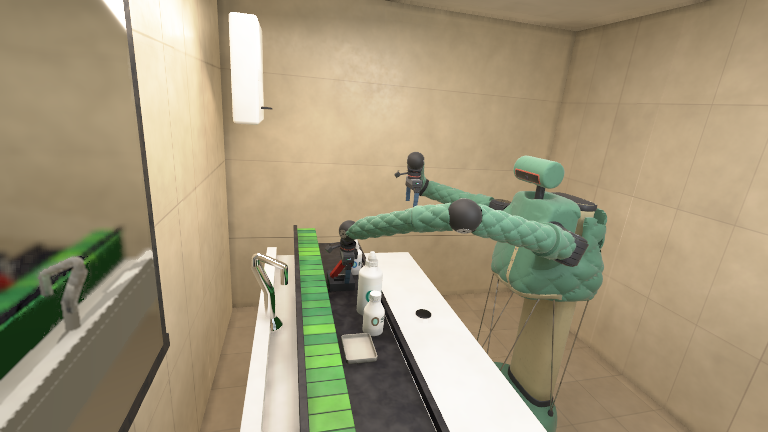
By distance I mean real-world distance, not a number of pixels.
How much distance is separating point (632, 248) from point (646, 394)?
0.943 m

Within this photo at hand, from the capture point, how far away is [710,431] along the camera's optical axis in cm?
196.9

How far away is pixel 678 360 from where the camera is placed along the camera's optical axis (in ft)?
6.994

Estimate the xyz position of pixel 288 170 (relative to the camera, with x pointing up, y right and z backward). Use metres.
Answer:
(0.340, -0.713, -2.672)

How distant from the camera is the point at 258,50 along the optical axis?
5.946ft

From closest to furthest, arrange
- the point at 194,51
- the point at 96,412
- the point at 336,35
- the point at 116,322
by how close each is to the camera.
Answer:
the point at 96,412
the point at 116,322
the point at 194,51
the point at 336,35

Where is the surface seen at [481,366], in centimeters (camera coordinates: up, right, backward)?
(-53.0, 34.4, -126.2)

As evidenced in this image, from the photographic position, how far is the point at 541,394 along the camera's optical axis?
6.061 feet

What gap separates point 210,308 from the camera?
2.063 metres

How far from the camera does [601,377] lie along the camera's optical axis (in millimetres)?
2446

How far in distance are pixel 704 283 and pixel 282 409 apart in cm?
230.5

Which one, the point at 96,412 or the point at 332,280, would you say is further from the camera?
the point at 332,280

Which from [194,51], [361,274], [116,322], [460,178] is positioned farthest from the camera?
[460,178]

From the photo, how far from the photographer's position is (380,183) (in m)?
2.879

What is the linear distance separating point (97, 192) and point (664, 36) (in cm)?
295.5

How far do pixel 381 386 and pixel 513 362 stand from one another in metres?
1.283

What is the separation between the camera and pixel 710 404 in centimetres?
197.0

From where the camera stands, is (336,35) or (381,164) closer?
(336,35)

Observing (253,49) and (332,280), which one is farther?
(253,49)

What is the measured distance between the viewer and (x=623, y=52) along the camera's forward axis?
2.488 meters

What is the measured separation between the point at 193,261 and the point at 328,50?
1.665 meters

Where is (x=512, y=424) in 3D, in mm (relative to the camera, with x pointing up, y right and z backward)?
(-602, 371, -1034)

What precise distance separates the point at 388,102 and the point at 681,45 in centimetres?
182.9
